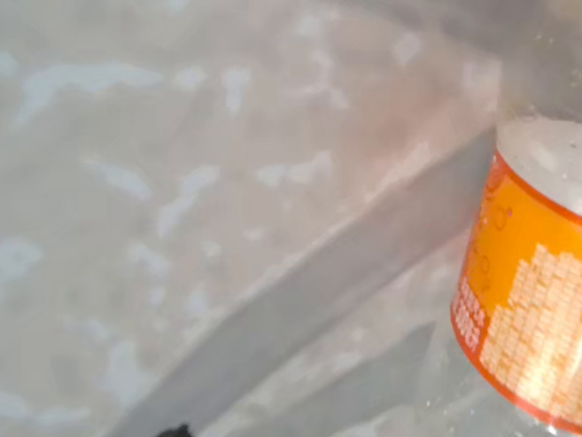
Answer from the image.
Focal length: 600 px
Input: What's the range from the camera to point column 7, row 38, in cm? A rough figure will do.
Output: 10 centimetres
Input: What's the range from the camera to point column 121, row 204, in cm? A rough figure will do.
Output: 12 centimetres
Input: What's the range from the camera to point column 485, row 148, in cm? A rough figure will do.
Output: 14 centimetres
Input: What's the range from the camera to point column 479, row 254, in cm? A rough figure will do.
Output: 12 centimetres
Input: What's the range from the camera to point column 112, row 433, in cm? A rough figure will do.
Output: 15 centimetres
